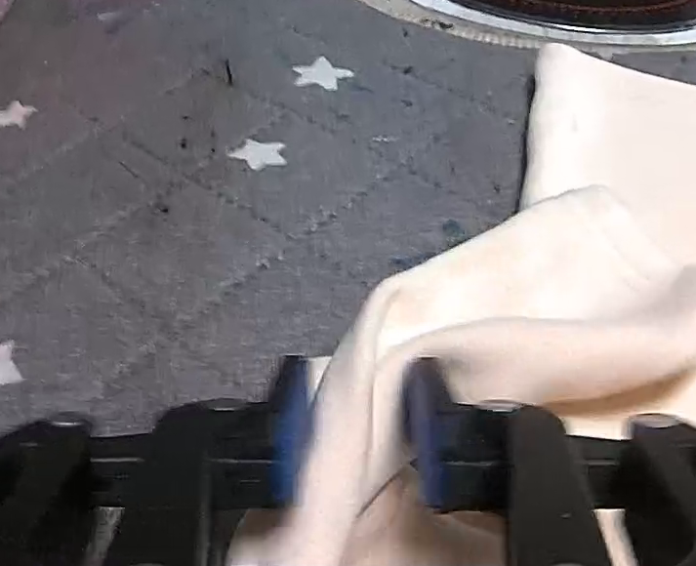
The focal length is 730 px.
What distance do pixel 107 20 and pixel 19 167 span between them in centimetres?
12.2

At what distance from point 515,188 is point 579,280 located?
6.1 centimetres

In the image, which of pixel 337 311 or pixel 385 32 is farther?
pixel 385 32

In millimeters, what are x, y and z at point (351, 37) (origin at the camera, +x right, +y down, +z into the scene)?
(2, -114, 326)

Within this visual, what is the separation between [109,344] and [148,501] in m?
0.14

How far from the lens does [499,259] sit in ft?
0.66

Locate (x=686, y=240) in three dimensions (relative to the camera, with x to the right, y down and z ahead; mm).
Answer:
(111, -12, 219)

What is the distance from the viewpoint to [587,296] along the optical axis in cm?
19.6

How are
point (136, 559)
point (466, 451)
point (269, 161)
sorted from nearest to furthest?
point (136, 559)
point (466, 451)
point (269, 161)

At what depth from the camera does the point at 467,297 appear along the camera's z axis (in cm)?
19.3

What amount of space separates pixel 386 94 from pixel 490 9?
100 mm

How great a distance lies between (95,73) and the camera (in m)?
0.32

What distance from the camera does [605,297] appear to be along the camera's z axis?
0.20 m

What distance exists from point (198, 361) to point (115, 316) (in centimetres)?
3.4

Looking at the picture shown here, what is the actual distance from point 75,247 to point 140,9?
181 mm

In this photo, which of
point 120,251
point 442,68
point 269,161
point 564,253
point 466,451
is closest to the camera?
point 466,451

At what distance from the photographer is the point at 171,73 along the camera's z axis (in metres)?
0.31

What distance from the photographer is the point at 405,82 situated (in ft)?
0.98

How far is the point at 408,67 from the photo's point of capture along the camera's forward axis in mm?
305

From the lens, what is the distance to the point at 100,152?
0.27 meters

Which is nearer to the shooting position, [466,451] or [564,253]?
[466,451]

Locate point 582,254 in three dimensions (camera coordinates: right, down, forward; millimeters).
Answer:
(68, -7, 203)

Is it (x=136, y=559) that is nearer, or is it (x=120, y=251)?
(x=136, y=559)
